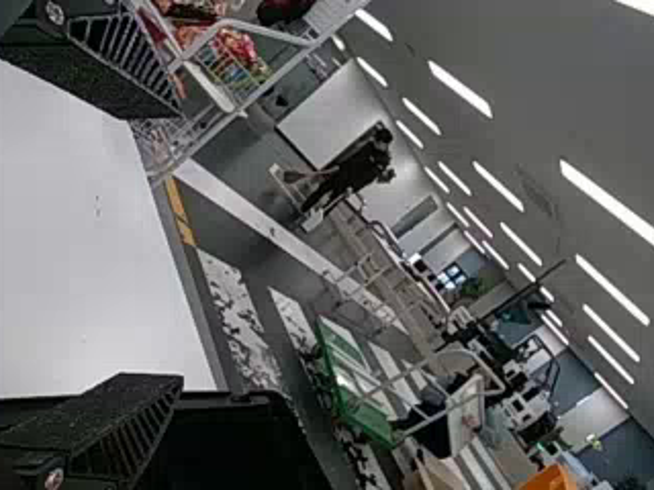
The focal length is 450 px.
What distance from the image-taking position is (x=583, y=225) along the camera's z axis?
525.1 cm

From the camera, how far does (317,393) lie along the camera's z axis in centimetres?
276.2

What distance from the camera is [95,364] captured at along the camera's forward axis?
1.579 ft

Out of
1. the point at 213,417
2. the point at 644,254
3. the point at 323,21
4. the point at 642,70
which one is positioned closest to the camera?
the point at 213,417

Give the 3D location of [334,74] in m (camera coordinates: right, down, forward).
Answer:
(0.156, -3.548, 9.190)

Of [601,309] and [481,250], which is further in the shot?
[481,250]

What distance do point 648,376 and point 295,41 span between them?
28.670ft

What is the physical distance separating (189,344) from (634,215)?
14.007 feet

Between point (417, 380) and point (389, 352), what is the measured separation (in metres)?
0.546

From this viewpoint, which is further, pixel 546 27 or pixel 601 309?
pixel 601 309

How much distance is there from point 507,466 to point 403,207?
5.479 m

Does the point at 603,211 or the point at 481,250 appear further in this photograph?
the point at 481,250

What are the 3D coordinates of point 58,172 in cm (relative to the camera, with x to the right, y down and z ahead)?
(-40.1, -10.9, 67.6)

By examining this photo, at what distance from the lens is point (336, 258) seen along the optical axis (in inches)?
245.80

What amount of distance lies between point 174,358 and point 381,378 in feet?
12.326

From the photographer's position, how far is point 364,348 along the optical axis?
435.8 cm

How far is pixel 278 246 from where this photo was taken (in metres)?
4.324

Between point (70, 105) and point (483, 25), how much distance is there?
13.335ft

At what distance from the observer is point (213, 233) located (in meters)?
3.121

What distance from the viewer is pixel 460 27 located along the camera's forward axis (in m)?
4.482

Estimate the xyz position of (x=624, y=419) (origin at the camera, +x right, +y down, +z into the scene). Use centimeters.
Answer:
(752.5, 443.0, 1083.7)

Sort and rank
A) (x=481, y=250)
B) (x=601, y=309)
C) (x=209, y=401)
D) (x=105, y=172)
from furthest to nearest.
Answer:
(x=481, y=250) → (x=601, y=309) → (x=105, y=172) → (x=209, y=401)

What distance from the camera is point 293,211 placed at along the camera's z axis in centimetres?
604.7
